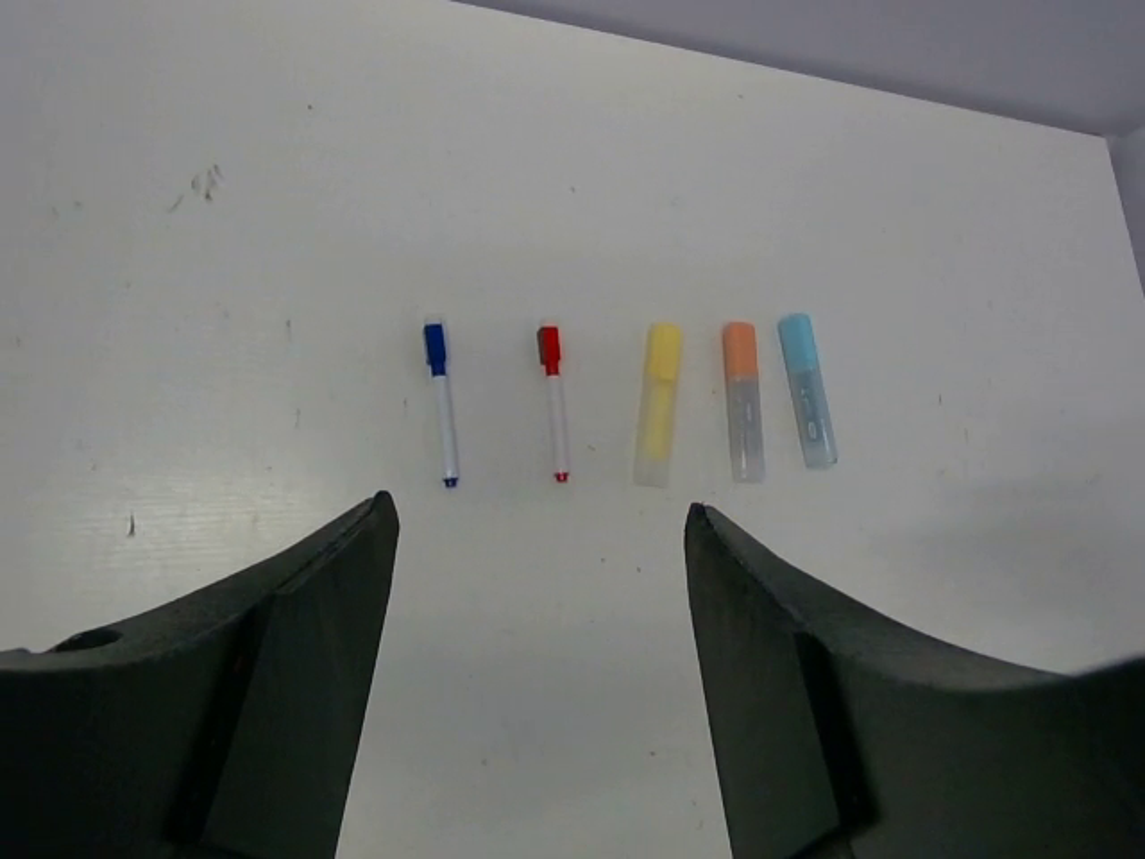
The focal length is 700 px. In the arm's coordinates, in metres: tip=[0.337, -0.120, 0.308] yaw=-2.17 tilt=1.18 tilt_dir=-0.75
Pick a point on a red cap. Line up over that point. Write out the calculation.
Red cap: at (546, 335)
Where the gripper would land: (400, 586)
Error right in the image ~ 0.083 m
Error up in the image ~ 0.169 m
Image right, in the arm's axes = (cos(yaw), sin(yaw)) = (cos(-2.17), sin(-2.17)) = (-0.564, -0.826)
Image up, in the arm's axes = (-sin(yaw), cos(yaw)) = (0.826, -0.564)
Move = error right * image right + error up * image up = 0.083 * (-0.564, -0.826) + 0.169 * (0.826, -0.564) = (0.093, -0.164) m
New position = tip + move = (0.337, -0.120) + (0.093, -0.164) = (0.430, -0.284) m
Length of the move = sqrt(0.093**2 + (-0.164)**2) = 0.189 m
Lined up to begin with (within 0.02 m)? 0.189 >= 0.02, so no
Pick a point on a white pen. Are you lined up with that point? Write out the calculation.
White pen: at (435, 326)
Where the gripper would land: (400, 586)
Error right in the image ~ 0.008 m
Error up in the image ~ 0.165 m
Image right, in the arm's axes = (cos(yaw), sin(yaw)) = (cos(-2.17), sin(-2.17)) = (-0.564, -0.826)
Image up, in the arm's axes = (-sin(yaw), cos(yaw)) = (0.826, -0.564)
Move = error right * image right + error up * image up = 0.008 * (-0.564, -0.826) + 0.165 * (0.826, -0.564) = (0.132, -0.100) m
New position = tip + move = (0.337, -0.120) + (0.132, -0.100) = (0.469, -0.220) m
Length of the move = sqrt(0.132**2 + (-0.100)**2) = 0.166 m
Lined up (within 0.02 m)? 0.166 >= 0.02, so no
